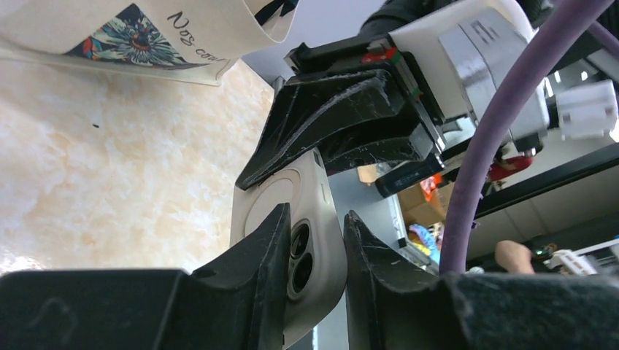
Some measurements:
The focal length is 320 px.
Taking depth into account, pixel 96,136 and pixel 194,88 are 21cm apart.
Taking depth into account, pixel 220,277 and pixel 207,31 are 33cm apart.
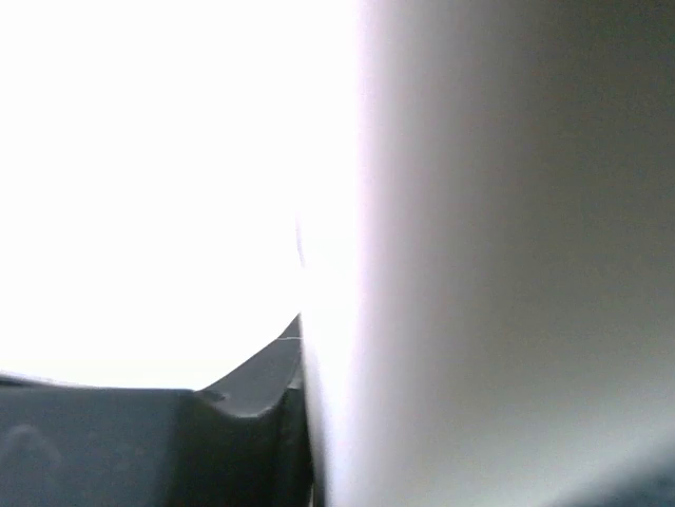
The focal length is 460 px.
Taking depth into account, pixel 151,134 and pixel 158,89 are 3cm apart.
Taking depth into account, pixel 90,39 and pixel 104,52 are 1cm apart.
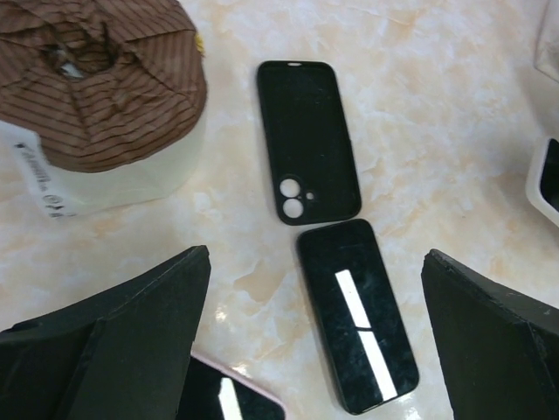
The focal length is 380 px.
Taking depth into account, pixel 190,269 and pixel 17,36 are 16cm apart.
Taking depth into account, pixel 258,226 and pixel 405,394 are 19cm apart.
